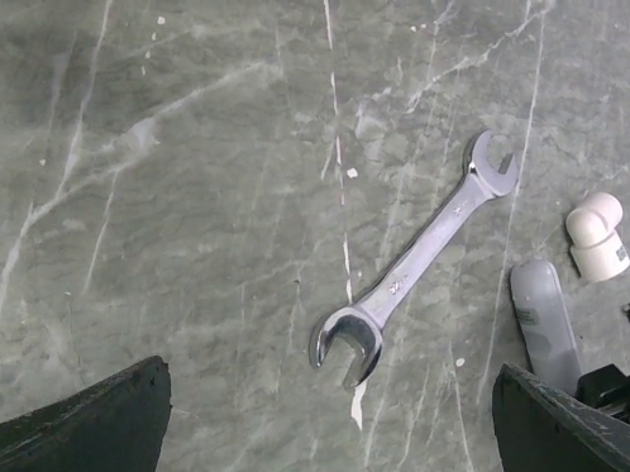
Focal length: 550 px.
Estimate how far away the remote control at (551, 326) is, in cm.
37.7
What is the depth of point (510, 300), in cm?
40.0
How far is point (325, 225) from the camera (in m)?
0.32
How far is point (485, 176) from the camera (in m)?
0.38
